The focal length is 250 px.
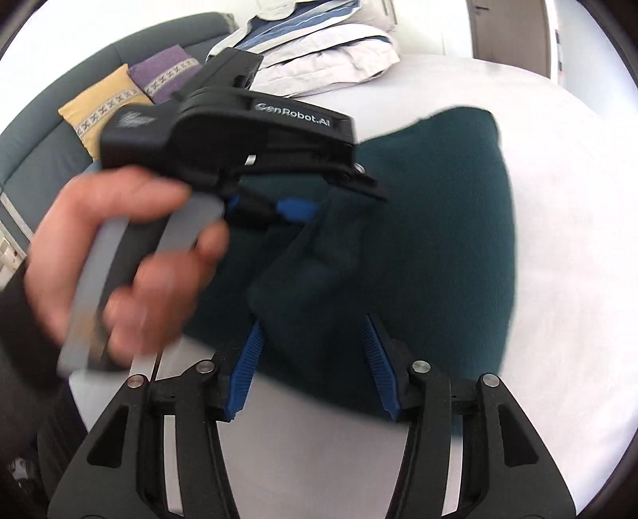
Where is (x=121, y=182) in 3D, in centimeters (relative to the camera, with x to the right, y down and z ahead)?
(-8.1, -3.2, 7.7)

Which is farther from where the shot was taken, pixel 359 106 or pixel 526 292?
pixel 359 106

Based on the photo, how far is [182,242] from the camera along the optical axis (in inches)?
4.32

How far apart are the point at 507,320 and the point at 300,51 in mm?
695

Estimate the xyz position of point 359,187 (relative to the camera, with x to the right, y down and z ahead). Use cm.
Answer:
(2.8, -4.6, 15.1)

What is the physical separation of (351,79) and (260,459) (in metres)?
0.666

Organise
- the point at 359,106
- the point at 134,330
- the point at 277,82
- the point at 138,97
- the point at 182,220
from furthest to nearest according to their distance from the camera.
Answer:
1. the point at 138,97
2. the point at 277,82
3. the point at 359,106
4. the point at 182,220
5. the point at 134,330

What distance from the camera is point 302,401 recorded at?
5.31 inches

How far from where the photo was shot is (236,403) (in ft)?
0.220

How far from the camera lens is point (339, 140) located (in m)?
0.101

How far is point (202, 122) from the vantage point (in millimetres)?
79

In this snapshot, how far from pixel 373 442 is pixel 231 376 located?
96mm

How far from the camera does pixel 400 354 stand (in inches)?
3.33

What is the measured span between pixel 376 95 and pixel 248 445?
57.2 cm

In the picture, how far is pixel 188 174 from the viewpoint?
104 mm

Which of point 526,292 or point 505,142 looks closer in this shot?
point 526,292

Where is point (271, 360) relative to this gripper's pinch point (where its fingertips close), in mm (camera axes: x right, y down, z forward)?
(-29, 28, 20)

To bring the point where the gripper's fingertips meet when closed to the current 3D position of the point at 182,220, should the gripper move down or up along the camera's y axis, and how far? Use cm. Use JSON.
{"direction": "up", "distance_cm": 5.7}

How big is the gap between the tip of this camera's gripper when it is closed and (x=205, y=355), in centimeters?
10.0

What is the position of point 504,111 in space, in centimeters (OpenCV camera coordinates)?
(35.6, -27.9, 30.2)

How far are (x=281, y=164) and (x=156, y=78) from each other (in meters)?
1.332

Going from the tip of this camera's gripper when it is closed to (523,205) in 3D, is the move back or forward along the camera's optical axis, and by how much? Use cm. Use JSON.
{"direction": "forward", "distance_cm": 5.1}

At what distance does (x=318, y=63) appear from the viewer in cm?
46.8

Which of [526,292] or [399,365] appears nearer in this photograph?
[399,365]

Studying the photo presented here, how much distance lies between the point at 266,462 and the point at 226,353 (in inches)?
3.68

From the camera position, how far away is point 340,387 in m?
0.132

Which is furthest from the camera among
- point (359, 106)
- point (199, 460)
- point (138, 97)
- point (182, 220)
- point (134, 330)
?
point (138, 97)
